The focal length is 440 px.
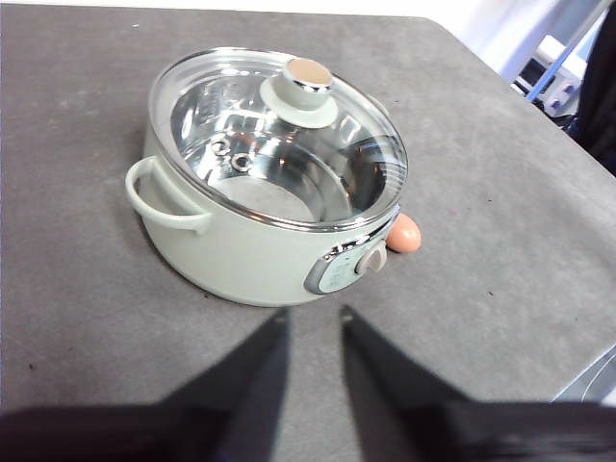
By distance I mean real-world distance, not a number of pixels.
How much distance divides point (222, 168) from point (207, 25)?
39.2 centimetres

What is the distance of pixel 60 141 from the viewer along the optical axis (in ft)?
1.592

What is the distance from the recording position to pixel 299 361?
40.9 centimetres

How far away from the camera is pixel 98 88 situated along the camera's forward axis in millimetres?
561

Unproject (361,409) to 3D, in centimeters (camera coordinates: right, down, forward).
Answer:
(1.4, 5.2, 12.8)

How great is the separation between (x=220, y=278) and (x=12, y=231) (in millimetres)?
201

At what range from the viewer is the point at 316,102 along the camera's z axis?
35.2 centimetres

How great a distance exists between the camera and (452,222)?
0.613 metres

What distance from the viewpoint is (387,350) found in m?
0.104

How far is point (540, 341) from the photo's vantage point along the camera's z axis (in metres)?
0.522

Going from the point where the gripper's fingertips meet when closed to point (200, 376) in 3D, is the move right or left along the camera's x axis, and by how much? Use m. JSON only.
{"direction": "left", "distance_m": 0.023}

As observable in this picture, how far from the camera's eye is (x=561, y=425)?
0.053m

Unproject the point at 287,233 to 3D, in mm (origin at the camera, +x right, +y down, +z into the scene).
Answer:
(-21, 1, 325)

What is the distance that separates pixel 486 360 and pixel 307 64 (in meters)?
0.360

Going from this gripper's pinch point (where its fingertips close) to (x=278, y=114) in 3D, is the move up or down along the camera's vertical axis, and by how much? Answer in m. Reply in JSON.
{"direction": "up", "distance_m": 0.122}

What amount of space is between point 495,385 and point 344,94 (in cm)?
34.6

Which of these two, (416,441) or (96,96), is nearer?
(416,441)

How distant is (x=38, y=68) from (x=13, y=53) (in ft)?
0.134

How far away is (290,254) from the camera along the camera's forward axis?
13.48 inches

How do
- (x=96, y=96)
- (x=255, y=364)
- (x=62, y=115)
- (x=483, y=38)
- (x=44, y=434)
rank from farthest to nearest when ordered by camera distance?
(x=483, y=38)
(x=96, y=96)
(x=62, y=115)
(x=255, y=364)
(x=44, y=434)

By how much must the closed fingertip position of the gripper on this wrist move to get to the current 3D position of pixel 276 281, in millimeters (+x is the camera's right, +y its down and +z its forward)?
(-32, 15, 236)

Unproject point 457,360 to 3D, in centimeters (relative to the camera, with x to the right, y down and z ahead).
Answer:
(15.2, 13.8, 46.8)

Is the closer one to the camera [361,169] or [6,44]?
[361,169]

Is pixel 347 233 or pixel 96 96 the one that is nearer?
pixel 347 233

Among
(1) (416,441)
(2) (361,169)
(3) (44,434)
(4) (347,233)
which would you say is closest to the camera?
(3) (44,434)

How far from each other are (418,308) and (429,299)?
0.023 meters

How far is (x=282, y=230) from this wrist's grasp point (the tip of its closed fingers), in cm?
19.3
